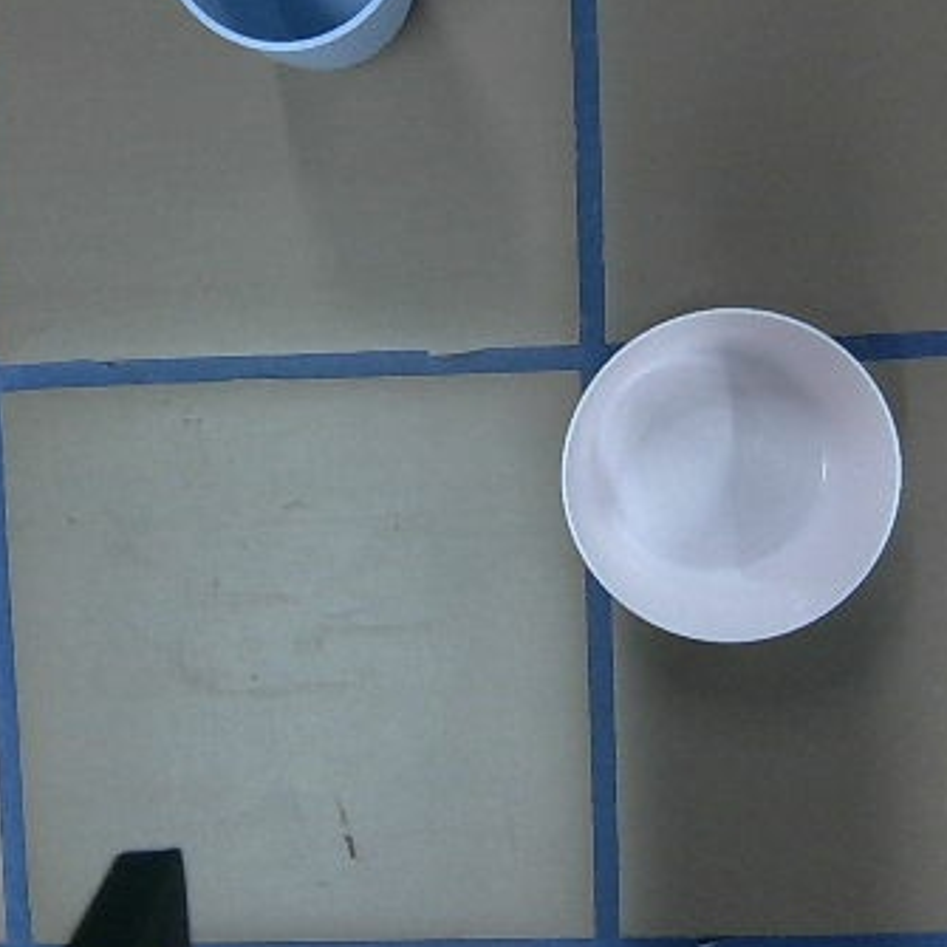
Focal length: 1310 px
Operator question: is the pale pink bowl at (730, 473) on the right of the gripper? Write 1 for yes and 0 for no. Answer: 1
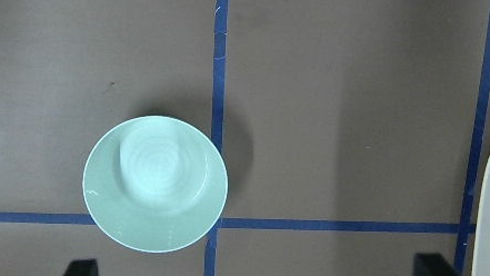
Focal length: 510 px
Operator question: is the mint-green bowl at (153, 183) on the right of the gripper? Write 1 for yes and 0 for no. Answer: 0
